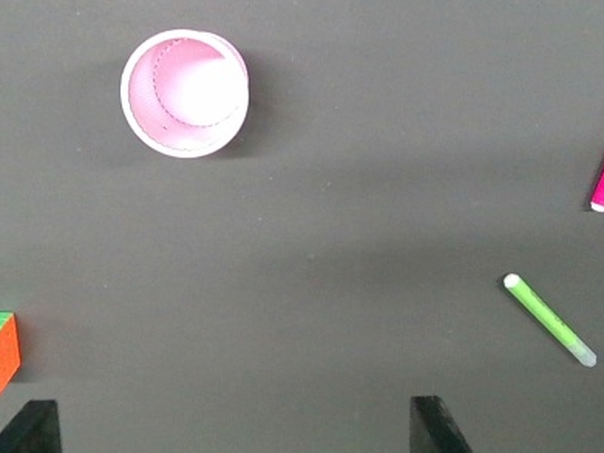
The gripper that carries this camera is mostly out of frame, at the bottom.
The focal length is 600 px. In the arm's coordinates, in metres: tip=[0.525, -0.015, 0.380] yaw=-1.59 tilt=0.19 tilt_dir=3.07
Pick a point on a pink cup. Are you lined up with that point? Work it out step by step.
Pink cup: pixel (186, 84)
Going straight down, the gripper lands at: (266, 159)
Gap right in the picture ≈ -0.068 m
Gap up in the picture ≈ 0.069 m
Picture right, in the arm's axes = (cos(yaw), sin(yaw)) = (cos(-1.59), sin(-1.59)) = (-0.019, -1.000)
Picture up, in the arm's axes = (-sin(yaw), cos(yaw)) = (1.000, -0.019)
Move = gap right · picture right + gap up · picture up = -0.068 · (-0.019, -1.000) + 0.069 · (1.000, -0.019) = (0.070, 0.067) m
Goal = tip + move = (0.525, -0.015) + (0.070, 0.067) = (0.595, 0.052) m
Distance to move = √(0.070² + 0.067²) = 0.097 m
Lined up (within 0.02 m)? 0.097 ≥ 0.02, so no
